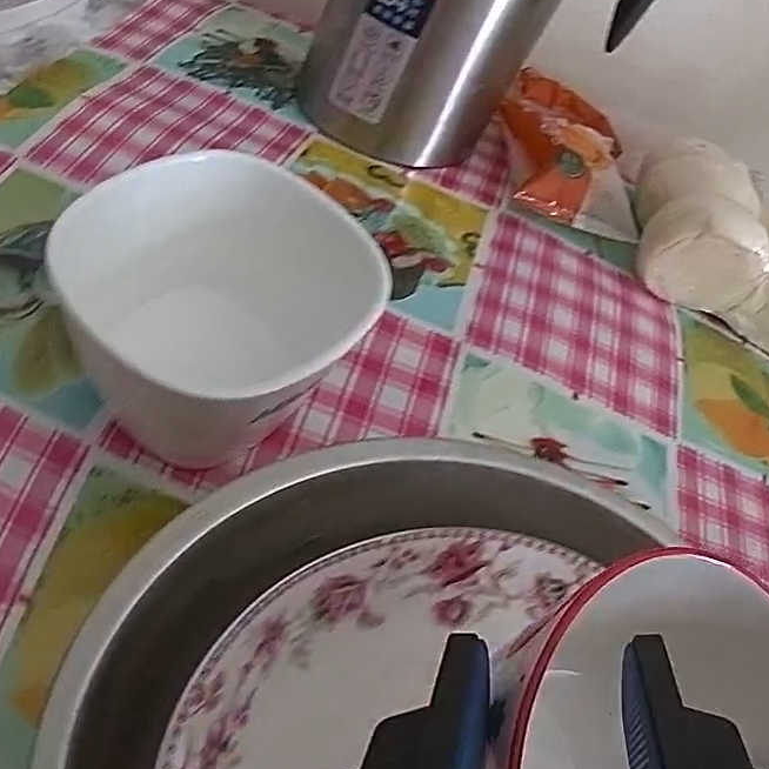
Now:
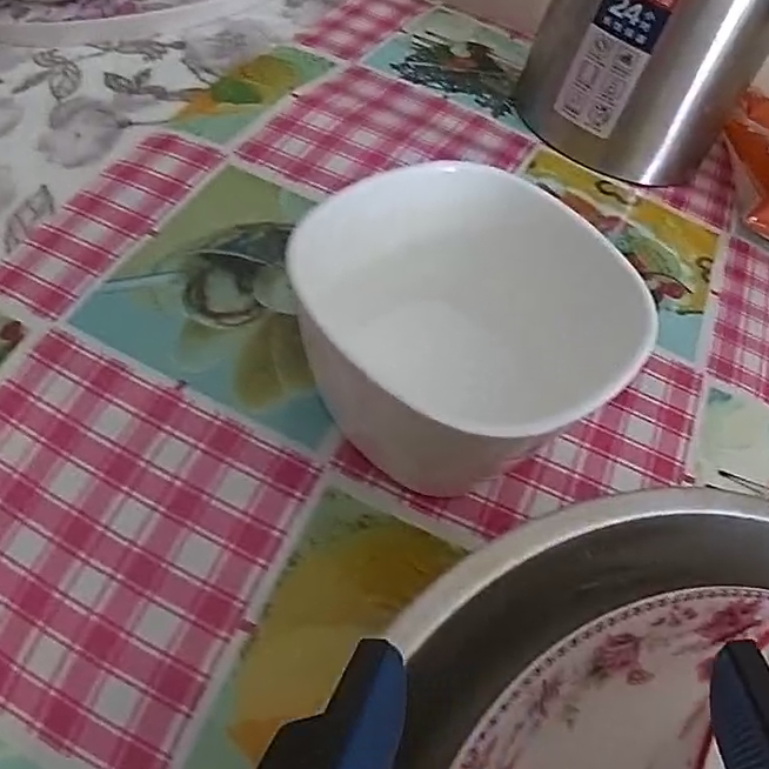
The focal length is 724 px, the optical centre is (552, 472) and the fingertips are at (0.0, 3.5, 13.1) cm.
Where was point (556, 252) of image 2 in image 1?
[299, 230]
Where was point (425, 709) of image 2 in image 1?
[163, 654]
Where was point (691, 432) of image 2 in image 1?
[446, 397]
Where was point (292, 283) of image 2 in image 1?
[50, 274]
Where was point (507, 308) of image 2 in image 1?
[260, 288]
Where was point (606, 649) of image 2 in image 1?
[328, 591]
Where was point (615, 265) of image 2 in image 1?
[353, 237]
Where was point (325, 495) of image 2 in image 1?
[92, 472]
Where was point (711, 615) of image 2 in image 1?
[435, 557]
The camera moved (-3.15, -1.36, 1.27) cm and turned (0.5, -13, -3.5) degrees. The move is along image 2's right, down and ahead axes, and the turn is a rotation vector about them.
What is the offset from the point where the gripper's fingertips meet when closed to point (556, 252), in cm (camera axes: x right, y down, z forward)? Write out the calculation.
Match in image 1: (299, 230)
Lens distortion: too large to triangulate
Depth ≈ 25.3 cm
Right of the camera ≈ 0.2 cm
Down from the camera ≈ -8.0 cm
Offset = (right, down, depth) − fingertips = (0.2, -8.0, 25.3) − (0.0, 3.5, 13.1) = (0.2, -11.5, 12.2) cm
Between the fingers? no
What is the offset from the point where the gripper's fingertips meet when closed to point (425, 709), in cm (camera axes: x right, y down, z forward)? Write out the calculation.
Match in image 1: (163, 654)
Lens distortion: too large to triangulate
Depth ≈ 14.7 cm
Right of the camera ≈ -2.7 cm
Down from the camera ≈ 5.1 cm
Offset = (right, down, depth) − fingertips = (-2.7, 5.1, 14.7) − (0.0, 3.5, 13.1) = (-2.7, 1.6, 1.6) cm
Between the fingers? no
